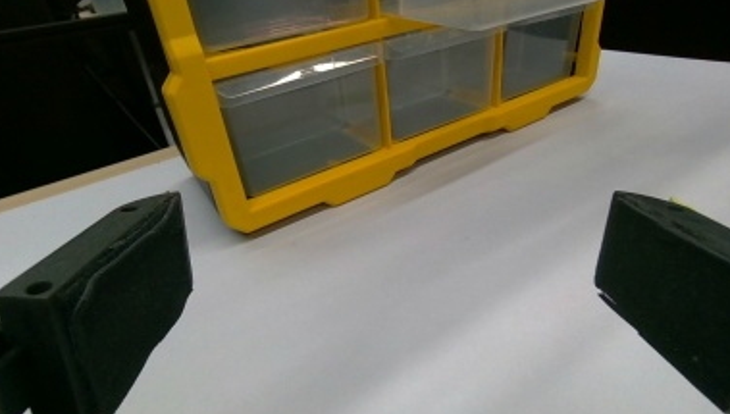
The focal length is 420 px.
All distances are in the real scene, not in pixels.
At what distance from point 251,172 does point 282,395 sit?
15.0 cm

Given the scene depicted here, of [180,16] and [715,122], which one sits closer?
[180,16]

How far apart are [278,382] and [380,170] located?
0.586 ft

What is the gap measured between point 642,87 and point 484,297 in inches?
15.27

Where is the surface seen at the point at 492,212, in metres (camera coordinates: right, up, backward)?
(0.087, -0.004, -0.286)

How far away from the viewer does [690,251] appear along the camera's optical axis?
0.060 metres

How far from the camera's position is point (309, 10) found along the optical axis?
25.8 centimetres

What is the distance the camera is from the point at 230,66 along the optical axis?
0.238 m

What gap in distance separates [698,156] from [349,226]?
276 mm

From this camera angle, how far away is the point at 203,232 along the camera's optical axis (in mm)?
302

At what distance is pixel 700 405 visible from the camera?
16.1 centimetres

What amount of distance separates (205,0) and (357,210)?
162mm

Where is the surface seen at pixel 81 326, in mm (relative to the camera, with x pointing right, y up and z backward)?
(-42, -18, -61)

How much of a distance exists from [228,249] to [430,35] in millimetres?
209

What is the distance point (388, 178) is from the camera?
0.330 m

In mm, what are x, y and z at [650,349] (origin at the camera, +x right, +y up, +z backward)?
(126, -63, -184)

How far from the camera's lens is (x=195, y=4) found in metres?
0.224

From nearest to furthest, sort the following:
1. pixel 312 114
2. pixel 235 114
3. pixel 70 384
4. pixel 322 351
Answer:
pixel 70 384, pixel 322 351, pixel 235 114, pixel 312 114

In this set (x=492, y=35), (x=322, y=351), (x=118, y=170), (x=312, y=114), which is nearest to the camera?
(x=322, y=351)

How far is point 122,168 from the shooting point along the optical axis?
0.421 metres

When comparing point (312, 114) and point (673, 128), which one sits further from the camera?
point (673, 128)

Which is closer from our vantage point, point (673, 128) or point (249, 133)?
point (249, 133)

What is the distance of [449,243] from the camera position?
0.262 meters
